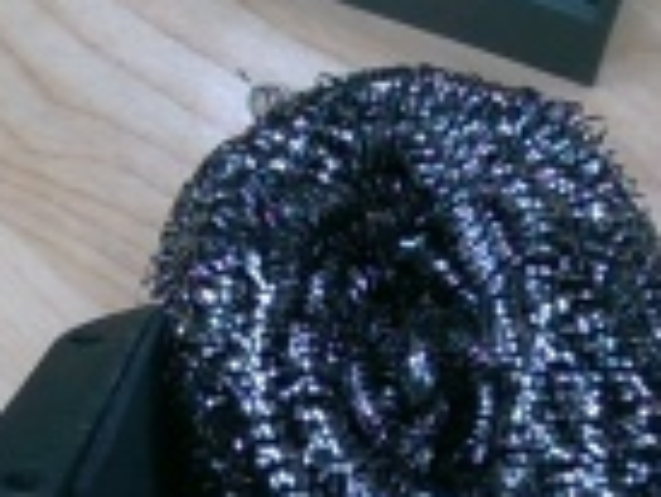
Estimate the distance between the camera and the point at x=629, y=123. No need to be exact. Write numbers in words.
fifteen centimetres
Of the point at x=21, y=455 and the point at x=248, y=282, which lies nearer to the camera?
the point at x=21, y=455
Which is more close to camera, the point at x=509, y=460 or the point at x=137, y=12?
the point at x=509, y=460
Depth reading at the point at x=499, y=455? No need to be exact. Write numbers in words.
nine centimetres
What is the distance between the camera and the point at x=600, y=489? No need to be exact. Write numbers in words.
nine centimetres
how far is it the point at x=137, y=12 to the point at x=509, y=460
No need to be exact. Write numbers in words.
eleven centimetres
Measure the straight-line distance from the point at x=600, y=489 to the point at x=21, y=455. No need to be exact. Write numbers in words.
five centimetres
